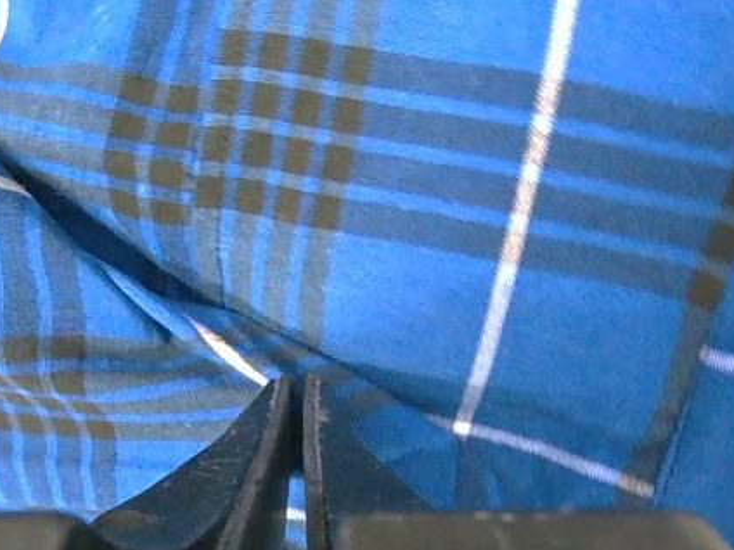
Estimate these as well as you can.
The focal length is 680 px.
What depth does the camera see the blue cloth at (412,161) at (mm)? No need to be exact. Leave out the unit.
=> 144
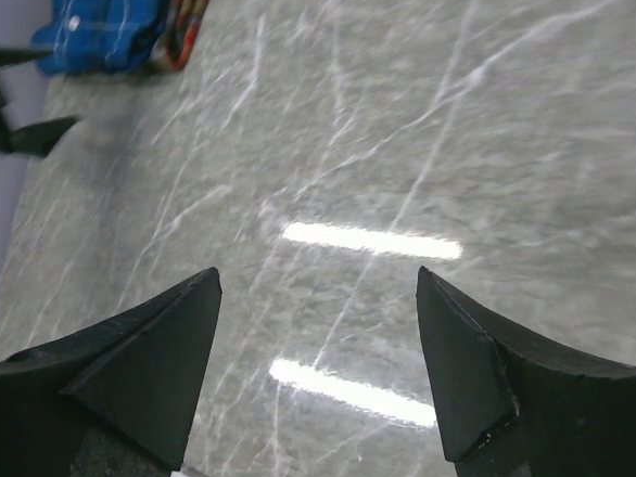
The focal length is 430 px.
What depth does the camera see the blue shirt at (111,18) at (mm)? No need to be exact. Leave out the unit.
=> 592
